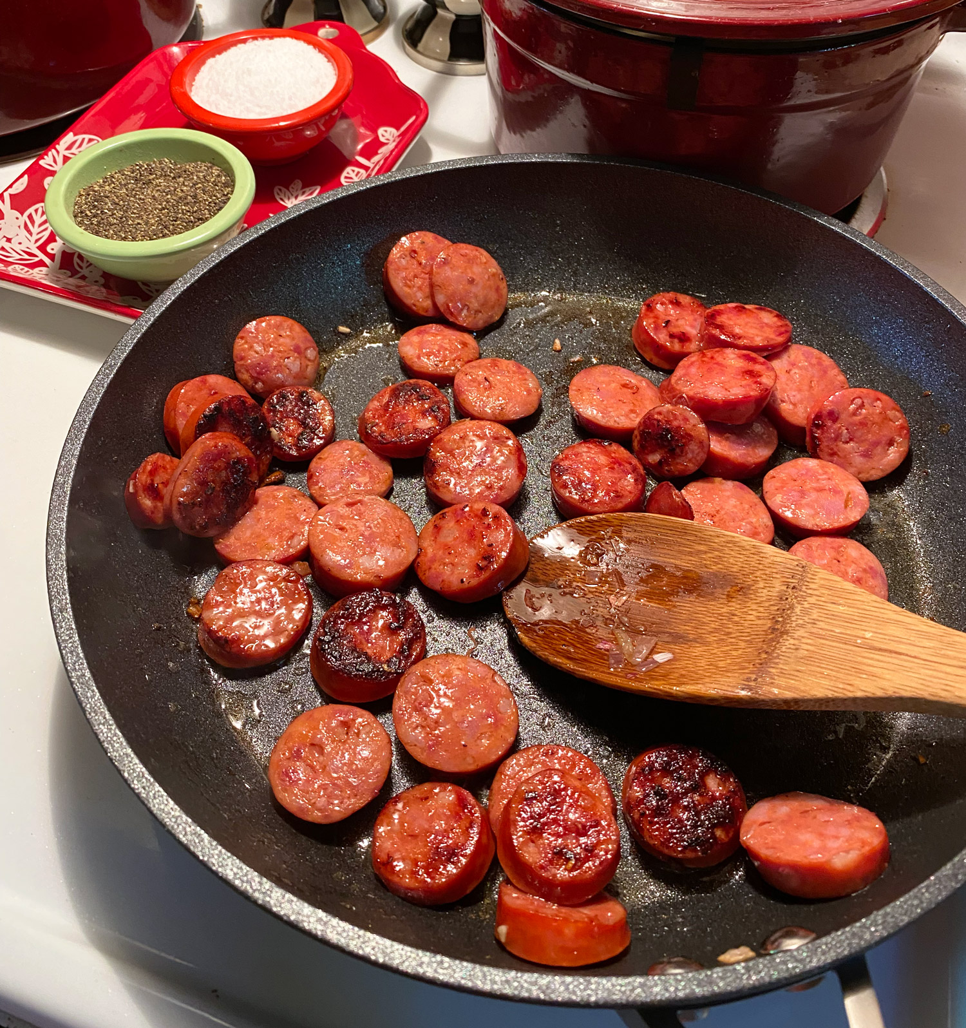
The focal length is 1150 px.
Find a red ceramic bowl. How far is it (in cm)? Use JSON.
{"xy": [265, 129], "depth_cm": 47.6}
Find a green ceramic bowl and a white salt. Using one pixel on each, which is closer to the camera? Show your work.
Green ceramic bowl: at (153, 250), depth ≈ 43.0 cm
White salt: at (263, 79), depth ≈ 49.6 cm
Comparison: 43.0 < 49.6
Answer: green ceramic bowl
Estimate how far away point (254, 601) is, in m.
0.38
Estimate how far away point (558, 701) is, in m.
0.38
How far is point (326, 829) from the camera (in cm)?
35.2
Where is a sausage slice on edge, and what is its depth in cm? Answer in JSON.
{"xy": [815, 845], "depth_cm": 33.3}
